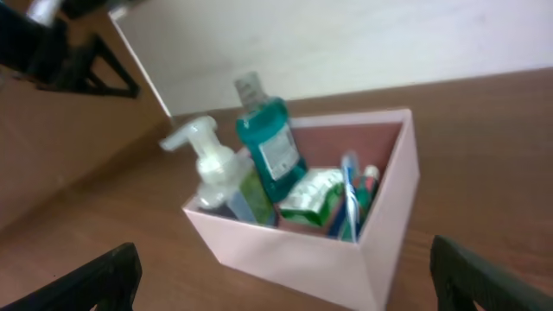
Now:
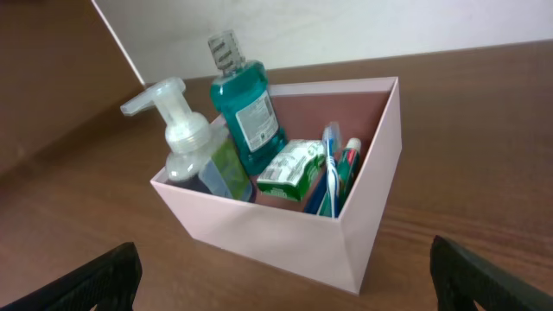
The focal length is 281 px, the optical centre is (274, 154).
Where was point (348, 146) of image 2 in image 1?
[366, 173]
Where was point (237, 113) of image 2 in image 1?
[260, 145]
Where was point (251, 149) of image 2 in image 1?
[274, 178]
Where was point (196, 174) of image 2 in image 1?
[225, 203]
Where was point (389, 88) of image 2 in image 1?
[402, 119]
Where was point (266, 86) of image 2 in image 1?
[286, 120]
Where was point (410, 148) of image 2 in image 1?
[427, 174]
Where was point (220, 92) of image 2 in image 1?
[246, 127]
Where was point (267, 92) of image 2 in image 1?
[287, 124]
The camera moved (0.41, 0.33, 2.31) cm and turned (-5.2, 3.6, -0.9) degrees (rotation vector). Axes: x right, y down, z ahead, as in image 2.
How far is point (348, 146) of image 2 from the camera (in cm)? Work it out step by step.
Same point in image 1: (366, 173)
Lens distortion: small
With the camera's turn undone = (366, 173) rotated by (5.2, -3.6, 0.9) degrees = (347, 149)
Disparity in y = 149 - 146 = 3 px, too small to triangulate
Depth ≈ 33.5 cm
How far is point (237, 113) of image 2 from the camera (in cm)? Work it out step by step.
Same point in image 1: (260, 145)
Lens distortion: small
With the camera's turn undone = (260, 145) rotated by (5.2, -3.6, 0.9) degrees = (242, 119)
Disparity in y = 119 - 113 = 6 px, too small to triangulate
Depth ≈ 32.4 cm
